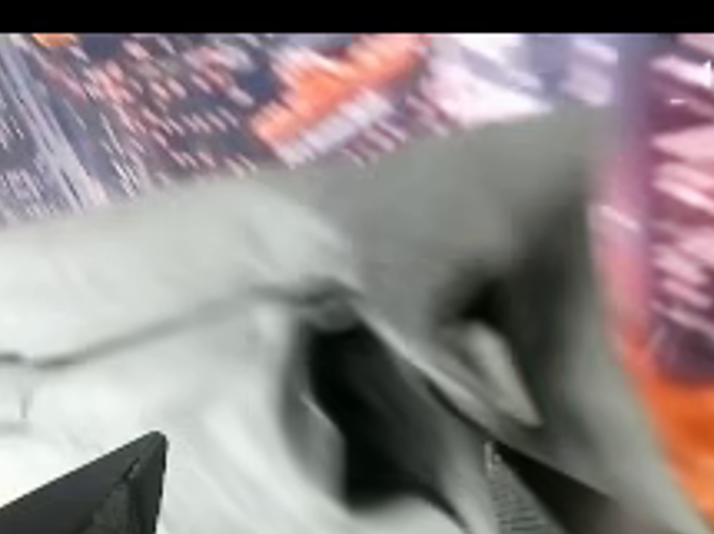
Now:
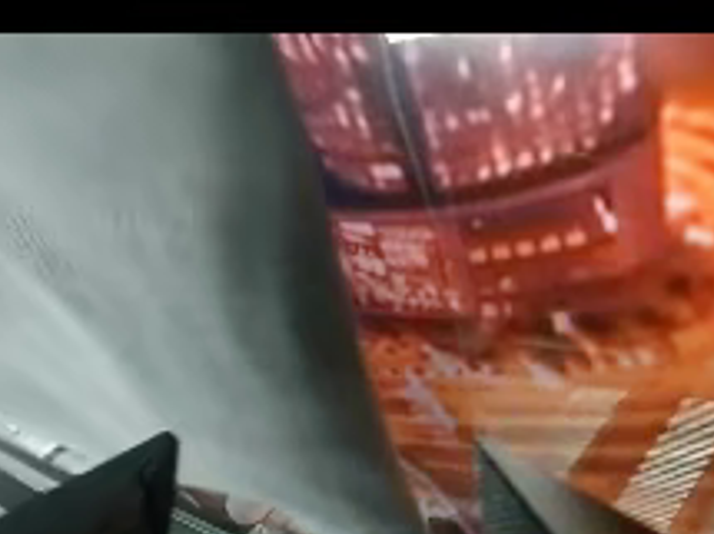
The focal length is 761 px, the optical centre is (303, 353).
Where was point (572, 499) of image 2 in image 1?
on the gripper
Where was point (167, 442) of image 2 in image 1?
on the gripper
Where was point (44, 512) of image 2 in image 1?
on the gripper
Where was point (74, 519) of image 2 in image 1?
on the gripper
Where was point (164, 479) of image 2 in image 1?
on the gripper
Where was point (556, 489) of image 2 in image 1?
on the gripper
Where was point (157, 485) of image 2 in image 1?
on the gripper
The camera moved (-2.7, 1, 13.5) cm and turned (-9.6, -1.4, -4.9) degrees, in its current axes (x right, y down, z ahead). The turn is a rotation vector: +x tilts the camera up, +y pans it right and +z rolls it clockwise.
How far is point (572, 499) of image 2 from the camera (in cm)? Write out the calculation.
Same point in image 1: it moves with the camera, so can't triangulate
Depth by eye ≈ 13.1 cm
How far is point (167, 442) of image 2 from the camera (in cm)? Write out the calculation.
Same point in image 1: it moves with the camera, so can't triangulate
Depth by eye ≈ 15.9 cm
